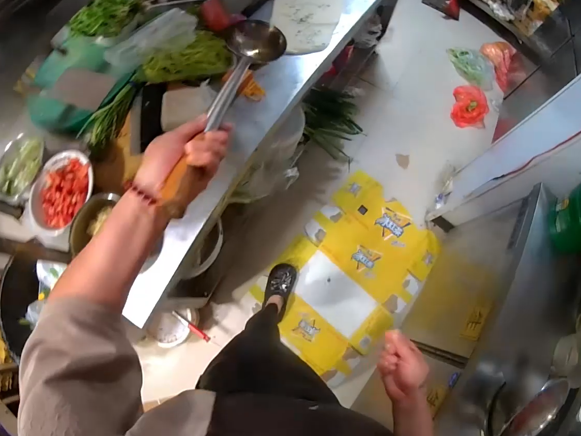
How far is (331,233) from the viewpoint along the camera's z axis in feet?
5.129

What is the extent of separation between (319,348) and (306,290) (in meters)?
0.276

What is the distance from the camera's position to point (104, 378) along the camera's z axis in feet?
0.826

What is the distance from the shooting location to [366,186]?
162.7 cm

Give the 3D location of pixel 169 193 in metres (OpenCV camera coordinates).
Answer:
(-0.110, -0.024, 0.278)

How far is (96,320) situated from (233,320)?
1.325 meters

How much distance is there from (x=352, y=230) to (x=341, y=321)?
44.8cm

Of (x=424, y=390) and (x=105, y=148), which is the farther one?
(x=105, y=148)

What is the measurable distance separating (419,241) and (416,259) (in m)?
0.100

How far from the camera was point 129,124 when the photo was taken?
0.681m

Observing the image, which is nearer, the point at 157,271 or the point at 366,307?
the point at 157,271

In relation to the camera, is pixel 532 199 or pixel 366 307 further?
pixel 366 307

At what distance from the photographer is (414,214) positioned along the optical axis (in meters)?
1.639

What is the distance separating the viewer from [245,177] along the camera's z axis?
1.025 m

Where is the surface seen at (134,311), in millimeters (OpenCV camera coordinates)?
(-344, 200, 621)

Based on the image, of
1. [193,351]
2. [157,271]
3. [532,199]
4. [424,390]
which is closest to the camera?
[424,390]

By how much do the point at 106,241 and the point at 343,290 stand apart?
1.293 metres

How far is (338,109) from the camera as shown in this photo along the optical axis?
4.905 feet

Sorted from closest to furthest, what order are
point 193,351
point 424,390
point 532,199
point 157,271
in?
point 424,390 < point 157,271 < point 532,199 < point 193,351

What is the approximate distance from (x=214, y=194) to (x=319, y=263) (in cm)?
90.0

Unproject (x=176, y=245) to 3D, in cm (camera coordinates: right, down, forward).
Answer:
(-24.8, 5.7, 66.1)

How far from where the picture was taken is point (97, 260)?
0.281m

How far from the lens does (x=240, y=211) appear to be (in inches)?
55.24
